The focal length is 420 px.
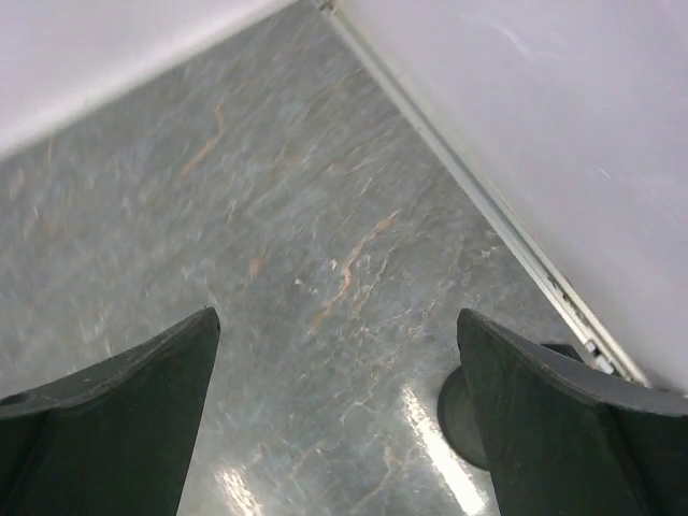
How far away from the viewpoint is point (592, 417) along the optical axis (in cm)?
6.9

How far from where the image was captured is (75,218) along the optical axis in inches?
21.41

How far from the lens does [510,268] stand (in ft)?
1.592

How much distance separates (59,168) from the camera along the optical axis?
56.8 centimetres

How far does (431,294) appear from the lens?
483mm

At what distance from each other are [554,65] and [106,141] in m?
0.552

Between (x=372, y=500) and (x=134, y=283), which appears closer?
(x=372, y=500)

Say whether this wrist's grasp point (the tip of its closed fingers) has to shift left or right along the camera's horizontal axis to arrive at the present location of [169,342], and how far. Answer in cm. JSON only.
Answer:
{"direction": "left", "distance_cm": 4.3}

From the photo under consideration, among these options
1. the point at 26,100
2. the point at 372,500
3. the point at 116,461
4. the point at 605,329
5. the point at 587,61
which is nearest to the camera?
the point at 116,461

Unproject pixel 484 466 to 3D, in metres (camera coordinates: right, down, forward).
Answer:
(0.144, 0.210, 0.423)

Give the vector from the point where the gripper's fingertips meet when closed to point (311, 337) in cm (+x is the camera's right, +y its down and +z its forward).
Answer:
(-3.3, 6.8, 33.0)

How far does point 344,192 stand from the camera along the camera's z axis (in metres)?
0.527

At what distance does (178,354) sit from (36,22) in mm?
592

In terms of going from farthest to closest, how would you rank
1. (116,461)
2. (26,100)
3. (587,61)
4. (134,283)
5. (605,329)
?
(26,100)
(134,283)
(605,329)
(587,61)
(116,461)

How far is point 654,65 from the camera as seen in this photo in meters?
0.280

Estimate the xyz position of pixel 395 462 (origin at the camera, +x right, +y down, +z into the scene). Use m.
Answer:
(0.055, 0.212, 0.435)

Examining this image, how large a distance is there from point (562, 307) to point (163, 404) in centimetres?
46.9

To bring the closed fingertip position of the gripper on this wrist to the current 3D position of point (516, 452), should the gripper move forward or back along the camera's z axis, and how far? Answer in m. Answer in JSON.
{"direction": "back", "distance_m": 0.050}

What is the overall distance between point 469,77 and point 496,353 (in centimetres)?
43.2

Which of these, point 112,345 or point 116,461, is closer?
point 116,461

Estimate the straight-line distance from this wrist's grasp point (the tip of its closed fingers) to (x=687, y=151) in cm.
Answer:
29.9

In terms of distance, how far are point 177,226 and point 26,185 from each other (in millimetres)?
231

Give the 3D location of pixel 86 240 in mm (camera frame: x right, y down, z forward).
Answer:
(-328, -24, 534)

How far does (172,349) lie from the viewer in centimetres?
10.9

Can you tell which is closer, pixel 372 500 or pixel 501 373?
pixel 501 373

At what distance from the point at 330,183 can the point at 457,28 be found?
0.221 meters

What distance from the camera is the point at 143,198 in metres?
0.546
